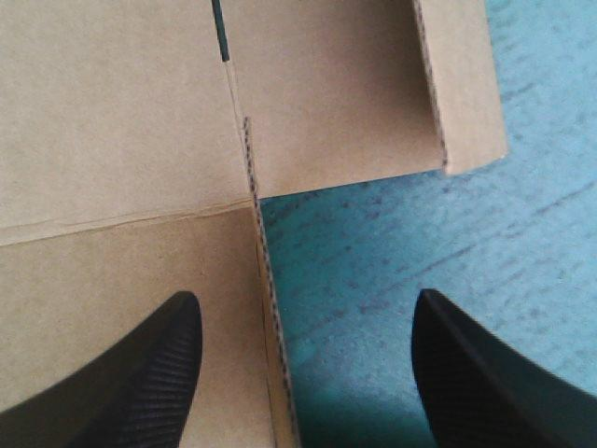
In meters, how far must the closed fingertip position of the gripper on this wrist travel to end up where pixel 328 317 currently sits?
0.078

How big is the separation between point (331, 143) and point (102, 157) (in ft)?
0.330

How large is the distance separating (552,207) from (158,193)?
16.5cm

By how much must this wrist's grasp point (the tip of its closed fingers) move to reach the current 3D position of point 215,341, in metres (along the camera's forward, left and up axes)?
(0.066, 0.035, -0.024)

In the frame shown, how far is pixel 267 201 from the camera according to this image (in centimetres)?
19.8

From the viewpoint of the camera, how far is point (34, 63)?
0.672ft

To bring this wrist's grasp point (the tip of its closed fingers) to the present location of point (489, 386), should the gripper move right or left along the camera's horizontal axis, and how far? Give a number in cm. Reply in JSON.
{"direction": "right", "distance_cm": 3.0}

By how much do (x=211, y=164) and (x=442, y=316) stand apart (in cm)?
12.7

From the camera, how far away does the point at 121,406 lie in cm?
7.3

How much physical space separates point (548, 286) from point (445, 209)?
0.168ft

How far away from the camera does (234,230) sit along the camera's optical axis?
0.197 meters

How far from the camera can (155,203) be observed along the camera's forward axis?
20.1cm

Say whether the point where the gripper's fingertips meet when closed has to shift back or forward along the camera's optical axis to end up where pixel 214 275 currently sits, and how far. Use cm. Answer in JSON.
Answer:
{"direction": "forward", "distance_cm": 7.2}

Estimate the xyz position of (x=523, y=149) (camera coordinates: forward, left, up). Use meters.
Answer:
(0.189, -0.092, 0.021)

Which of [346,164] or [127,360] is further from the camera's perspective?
[346,164]

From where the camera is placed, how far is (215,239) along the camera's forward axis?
19.7 cm

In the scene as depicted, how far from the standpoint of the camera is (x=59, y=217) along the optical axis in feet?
0.673

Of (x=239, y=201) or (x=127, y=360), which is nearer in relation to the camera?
(x=127, y=360)

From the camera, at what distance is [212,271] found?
19.5cm

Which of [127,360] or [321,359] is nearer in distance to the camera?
[127,360]

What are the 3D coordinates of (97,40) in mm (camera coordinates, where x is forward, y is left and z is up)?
(202, 87, 70)

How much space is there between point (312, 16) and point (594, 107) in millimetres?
120

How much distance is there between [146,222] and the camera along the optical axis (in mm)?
201

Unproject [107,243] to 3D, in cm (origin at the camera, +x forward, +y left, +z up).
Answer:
(20.2, 8.3, -1.8)

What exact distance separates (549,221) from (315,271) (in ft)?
0.319
